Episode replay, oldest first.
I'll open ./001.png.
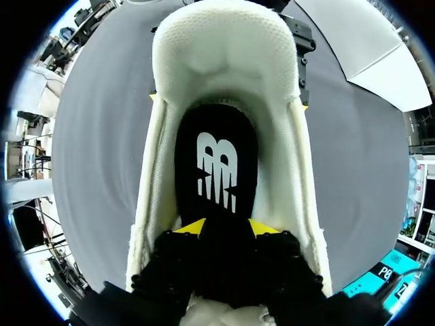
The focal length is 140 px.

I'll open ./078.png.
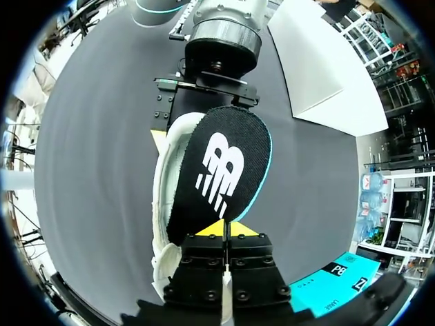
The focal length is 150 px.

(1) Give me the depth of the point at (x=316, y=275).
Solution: approximately 0.223 m
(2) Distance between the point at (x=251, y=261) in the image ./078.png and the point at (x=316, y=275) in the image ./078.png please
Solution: approximately 0.373 m
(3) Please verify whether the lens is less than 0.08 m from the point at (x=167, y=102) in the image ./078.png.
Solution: no
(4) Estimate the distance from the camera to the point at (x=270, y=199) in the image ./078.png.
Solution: approximately 0.232 m
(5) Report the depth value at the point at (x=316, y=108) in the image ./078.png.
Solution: approximately 0.202 m
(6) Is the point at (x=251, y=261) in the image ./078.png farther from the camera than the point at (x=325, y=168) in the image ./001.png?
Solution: no
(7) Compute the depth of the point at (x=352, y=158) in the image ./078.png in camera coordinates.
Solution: approximately 0.295 m
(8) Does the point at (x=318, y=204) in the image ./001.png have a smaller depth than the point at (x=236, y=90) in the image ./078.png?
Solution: yes
